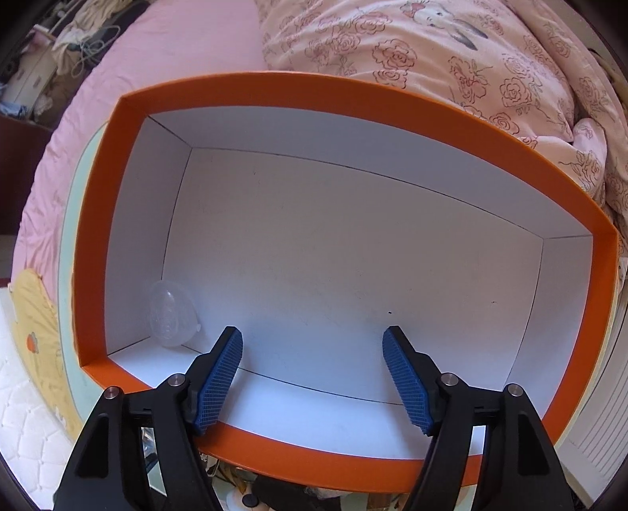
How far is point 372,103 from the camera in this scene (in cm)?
6.7

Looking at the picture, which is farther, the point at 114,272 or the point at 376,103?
the point at 114,272

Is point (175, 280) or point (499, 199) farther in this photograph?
point (175, 280)

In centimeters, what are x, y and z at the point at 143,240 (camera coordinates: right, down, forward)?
(-9.1, -0.9, 10.7)

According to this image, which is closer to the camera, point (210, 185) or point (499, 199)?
point (499, 199)

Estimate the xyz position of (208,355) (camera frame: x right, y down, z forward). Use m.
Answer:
(-0.042, 0.040, 0.085)

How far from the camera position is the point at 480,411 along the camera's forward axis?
54 mm

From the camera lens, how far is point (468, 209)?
114mm

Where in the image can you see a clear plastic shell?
[171,314]

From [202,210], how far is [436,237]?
0.13 m

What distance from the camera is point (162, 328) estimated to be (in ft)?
0.40

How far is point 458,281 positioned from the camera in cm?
11.4

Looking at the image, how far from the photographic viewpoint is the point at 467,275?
113 millimetres

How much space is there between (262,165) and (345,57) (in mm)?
162

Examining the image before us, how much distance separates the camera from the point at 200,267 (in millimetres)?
125

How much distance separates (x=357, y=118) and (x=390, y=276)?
7.5 cm

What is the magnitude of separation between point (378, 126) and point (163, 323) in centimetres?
14.8

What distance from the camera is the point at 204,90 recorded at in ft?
0.23
